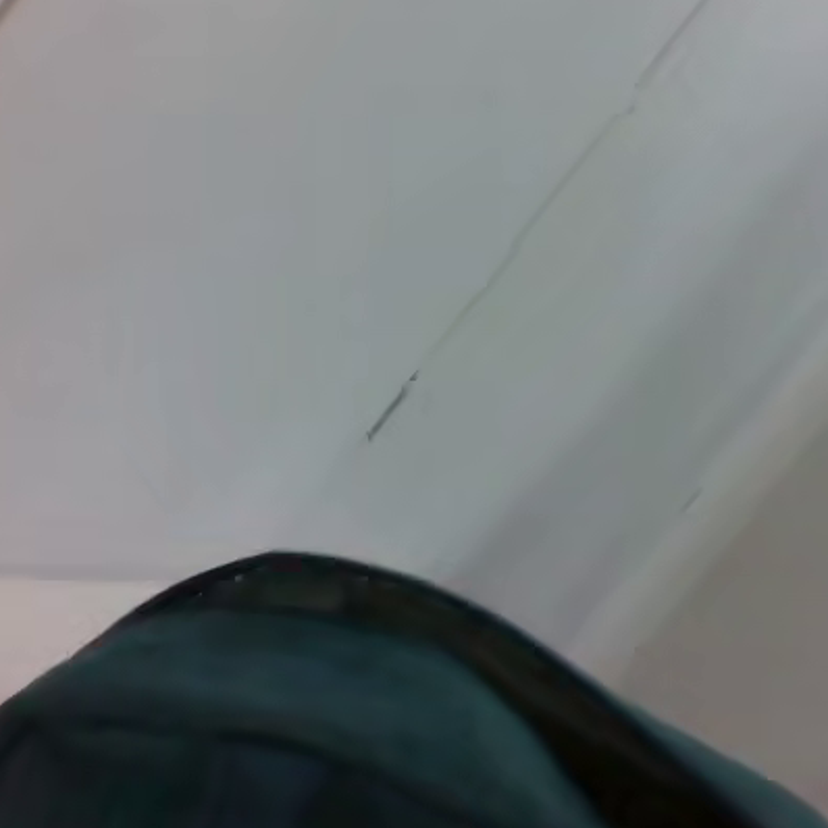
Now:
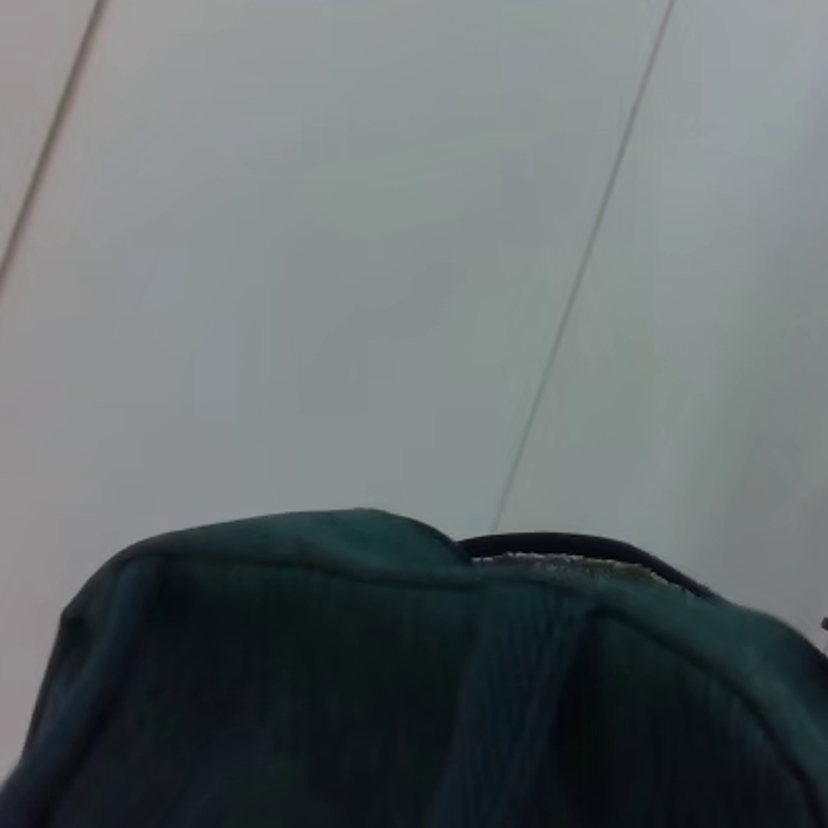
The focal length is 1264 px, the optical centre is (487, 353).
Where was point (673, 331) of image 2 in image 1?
[669, 195]
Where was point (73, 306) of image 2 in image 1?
[68, 36]
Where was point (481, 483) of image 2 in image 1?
[429, 299]
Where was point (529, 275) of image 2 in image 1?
[555, 110]
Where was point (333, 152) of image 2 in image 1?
out of view
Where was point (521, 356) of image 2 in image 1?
[515, 188]
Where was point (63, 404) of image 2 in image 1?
[26, 137]
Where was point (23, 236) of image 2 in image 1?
out of view
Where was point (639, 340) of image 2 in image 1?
[634, 196]
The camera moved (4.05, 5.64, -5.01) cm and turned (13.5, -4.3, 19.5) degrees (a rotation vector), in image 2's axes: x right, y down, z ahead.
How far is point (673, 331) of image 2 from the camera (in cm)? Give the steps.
In image 1: (669, 195)
Lens distortion: small
Corrected for the turn = (669, 195) rotated by (-13.5, 4.3, -19.5) degrees = (751, 420)
Disparity in y = 420 − 331 = 89 px
Pixels from centre = 420 − 353 = 67 px
Depth = (focal length × move down − pixels from centre × move ahead) / disparity = (1264 × 5.64 − 67 × (-5.01)) / 89 = (7128.96 − (-335.67)) / 89 = 7464.63 / 89 = 83.9 cm
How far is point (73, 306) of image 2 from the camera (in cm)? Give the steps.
In image 1: (68, 36)
Lens distortion: small
Corrected for the turn = (68, 36) rotated by (-13.5, 4.3, -19.5) degrees = (147, 473)
Disparity in y = 473 − 306 = 167 px
Pixels from centre = 473 − 353 = 120 px
Depth = (focal length × move down − pixels from centre × move ahead) / disparity = (1264 × 5.64 − 120 × (-5.01)) / 167 = (7128.96 − (-601.2)) / 167 = 7730.16 / 167 = 46.3 cm
